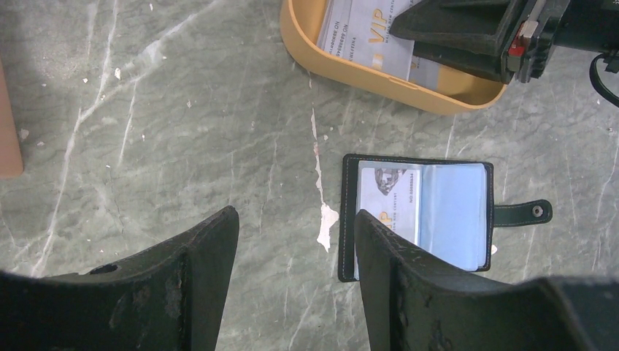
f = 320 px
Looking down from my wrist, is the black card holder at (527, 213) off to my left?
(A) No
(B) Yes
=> A
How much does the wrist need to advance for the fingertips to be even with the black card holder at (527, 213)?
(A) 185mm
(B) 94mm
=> B
